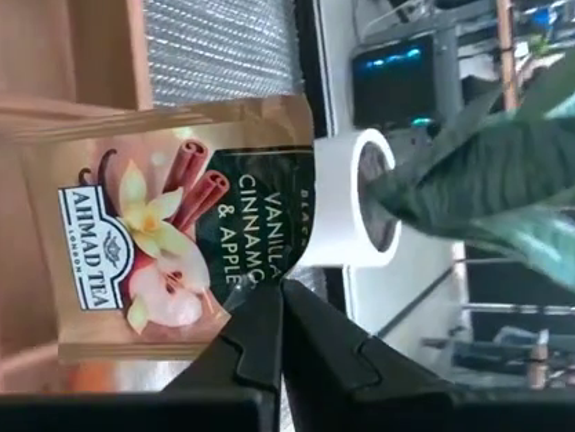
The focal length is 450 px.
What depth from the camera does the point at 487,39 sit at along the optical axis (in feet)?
8.619

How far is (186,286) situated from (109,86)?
0.107 m

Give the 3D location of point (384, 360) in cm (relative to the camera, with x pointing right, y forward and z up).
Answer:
(1.4, 6.6, -2.1)

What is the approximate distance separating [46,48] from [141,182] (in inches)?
4.49

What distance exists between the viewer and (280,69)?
0.361 m

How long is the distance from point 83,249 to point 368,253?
216mm

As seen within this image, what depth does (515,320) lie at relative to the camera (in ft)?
11.983

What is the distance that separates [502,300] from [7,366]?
4.024 m

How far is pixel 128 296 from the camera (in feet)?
0.373

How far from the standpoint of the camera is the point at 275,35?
358mm

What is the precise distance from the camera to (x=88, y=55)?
18.2cm

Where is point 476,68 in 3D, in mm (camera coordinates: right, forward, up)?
(1080, 2701, 853)

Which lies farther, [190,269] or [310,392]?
[190,269]

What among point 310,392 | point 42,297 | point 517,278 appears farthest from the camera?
point 517,278

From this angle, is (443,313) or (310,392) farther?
(443,313)

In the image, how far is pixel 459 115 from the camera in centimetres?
28.3

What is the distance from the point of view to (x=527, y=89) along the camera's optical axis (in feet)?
0.875

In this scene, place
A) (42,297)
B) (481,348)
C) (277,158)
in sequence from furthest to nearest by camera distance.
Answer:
1. (481,348)
2. (42,297)
3. (277,158)

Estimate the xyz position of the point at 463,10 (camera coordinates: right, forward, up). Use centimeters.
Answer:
(98.2, 262.0, 115.5)

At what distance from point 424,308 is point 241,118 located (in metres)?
3.523

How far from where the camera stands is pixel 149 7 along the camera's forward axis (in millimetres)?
246

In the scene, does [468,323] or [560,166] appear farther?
[468,323]

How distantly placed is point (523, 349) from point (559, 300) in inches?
26.66
